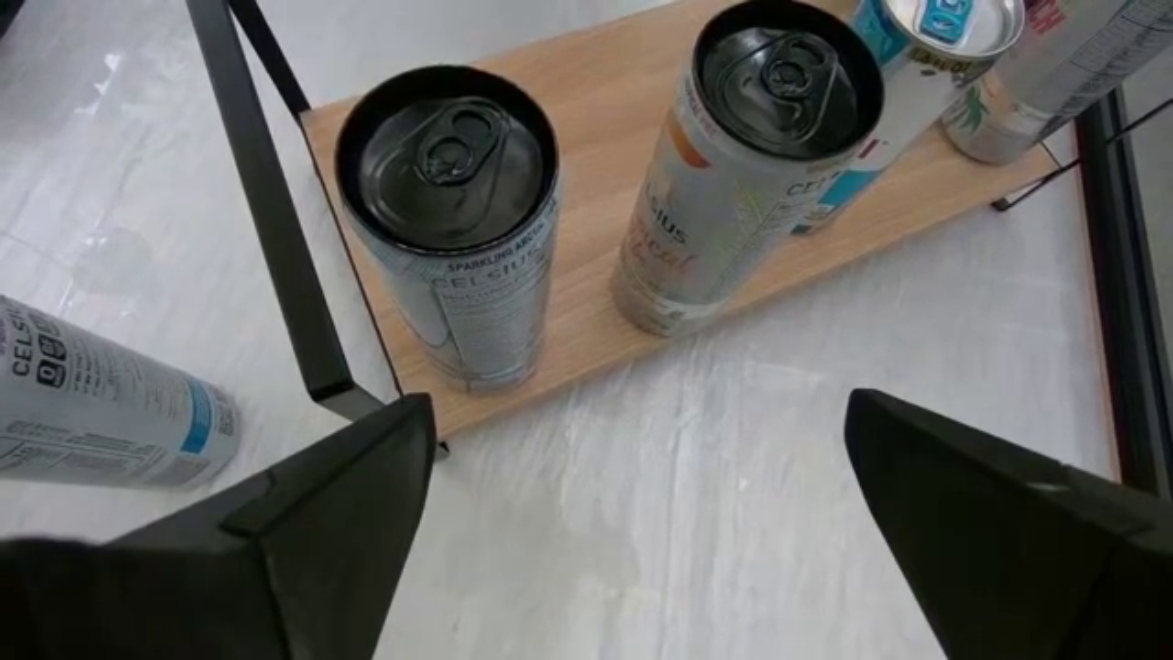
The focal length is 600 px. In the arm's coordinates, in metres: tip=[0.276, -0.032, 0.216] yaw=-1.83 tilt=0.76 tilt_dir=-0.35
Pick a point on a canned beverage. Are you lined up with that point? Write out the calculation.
Canned beverage: pixel (446, 164)
Going straight down, the gripper lands at: (570, 528)
Offset right in the picture ≈ -0.044 m
Offset up in the picture ≈ 0.069 m
Picture right, in the arm's axes = (cos(yaw), sin(yaw)) = (cos(-1.83), sin(-1.83)) = (-0.256, -0.967)
Picture up, in the arm's axes = (-sin(yaw), cos(yaw)) = (0.967, -0.256)
Move = offset right × picture right + offset up × picture up = -0.044 × (-0.256, -0.967) + 0.069 × (0.967, -0.256) = (0.078, 0.025) m
New position = tip + move = (0.276, -0.032) + (0.078, 0.025) = (0.354, -0.007) m
Length of the move = √(0.078² + 0.025²) = 0.082 m
Lined up (within 0.02 m)? 0.082 ≥ 0.02, so no
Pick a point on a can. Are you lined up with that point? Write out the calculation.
Can: pixel (112, 420)
Going straight down, the gripper lands at: (570, 528)
Offset right in the picture ≈ -0.174 m
Offset up in the picture ≈ 0.026 m
Picture right, in the arm's axes = (cos(yaw), sin(yaw)) = (cos(-1.83), sin(-1.83)) = (-0.256, -0.967)
Picture up, in the arm's axes = (-sin(yaw), cos(yaw)) = (0.967, -0.256)
Move = offset right × picture right + offset up × picture up = -0.174 × (-0.256, -0.967) + 0.026 × (0.967, -0.256) = (0.070, 0.162) m
New position = tip + move = (0.276, -0.032) + (0.070, 0.162) = (0.346, 0.130) m
Length of the move = √(0.070² + 0.162²) = 0.176 m
Lined up (within 0.02 m)? 0.176 ≥ 0.02, so no
